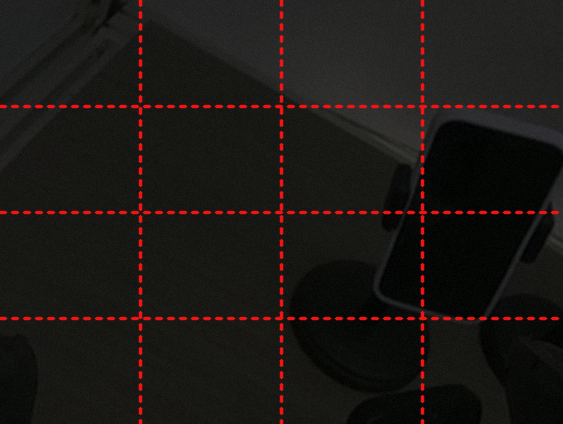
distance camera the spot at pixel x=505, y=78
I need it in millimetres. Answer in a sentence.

It's roughly 737 mm from the lens.

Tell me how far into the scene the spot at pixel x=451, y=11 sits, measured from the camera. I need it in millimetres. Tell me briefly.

Approximately 717 mm.

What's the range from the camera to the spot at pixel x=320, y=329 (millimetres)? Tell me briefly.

Depth: 581 mm.

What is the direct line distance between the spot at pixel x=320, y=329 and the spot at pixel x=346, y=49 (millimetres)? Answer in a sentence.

It's about 304 mm.

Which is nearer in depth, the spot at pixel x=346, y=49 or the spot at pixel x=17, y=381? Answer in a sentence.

It looks like the spot at pixel x=17, y=381 is nearer.

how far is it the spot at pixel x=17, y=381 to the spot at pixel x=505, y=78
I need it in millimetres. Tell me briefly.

Just about 663 mm.

